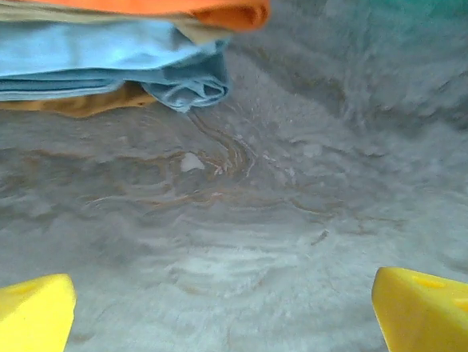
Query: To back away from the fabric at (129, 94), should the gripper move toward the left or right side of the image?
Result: right
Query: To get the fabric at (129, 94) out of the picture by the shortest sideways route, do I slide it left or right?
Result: left
